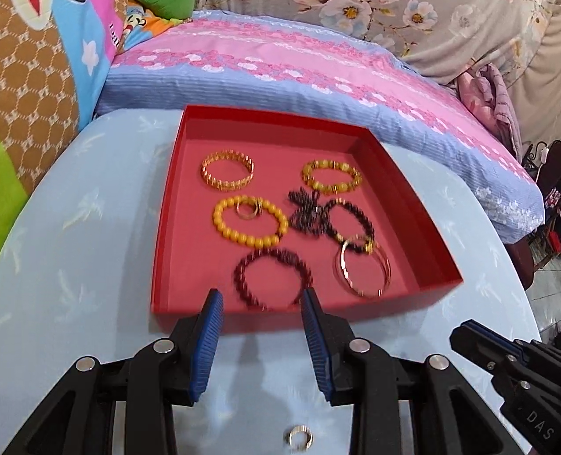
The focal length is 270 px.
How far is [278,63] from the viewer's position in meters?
0.492

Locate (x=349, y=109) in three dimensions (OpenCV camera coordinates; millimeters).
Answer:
(123, -205, 428)

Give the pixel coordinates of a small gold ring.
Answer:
(300, 439)

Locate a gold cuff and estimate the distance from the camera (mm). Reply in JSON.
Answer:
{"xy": [227, 170], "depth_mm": 286}

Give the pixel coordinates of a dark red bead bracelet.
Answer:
(273, 277)

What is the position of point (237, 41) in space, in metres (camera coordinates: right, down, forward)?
(-0.101, -0.471, 0.560)

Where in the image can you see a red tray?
[165,220]

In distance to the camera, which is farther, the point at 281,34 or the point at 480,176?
the point at 281,34

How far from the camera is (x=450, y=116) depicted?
668 mm

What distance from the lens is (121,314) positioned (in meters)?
0.163

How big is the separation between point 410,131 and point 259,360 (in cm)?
47.8

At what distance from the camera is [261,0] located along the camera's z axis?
813 mm

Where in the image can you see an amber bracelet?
(330, 176)

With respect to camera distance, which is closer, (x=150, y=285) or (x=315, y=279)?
(x=150, y=285)

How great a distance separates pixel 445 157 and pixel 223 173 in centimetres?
46.6

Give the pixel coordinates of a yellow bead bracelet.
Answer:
[249,223]

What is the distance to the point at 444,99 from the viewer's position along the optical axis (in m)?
0.851

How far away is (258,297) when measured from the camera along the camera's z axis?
200 mm

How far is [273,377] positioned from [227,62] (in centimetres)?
49.8

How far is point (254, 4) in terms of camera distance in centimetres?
82.7

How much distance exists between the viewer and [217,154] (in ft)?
0.960

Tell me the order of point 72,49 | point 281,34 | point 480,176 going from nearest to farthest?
1. point 72,49
2. point 480,176
3. point 281,34

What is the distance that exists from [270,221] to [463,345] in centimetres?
19.3
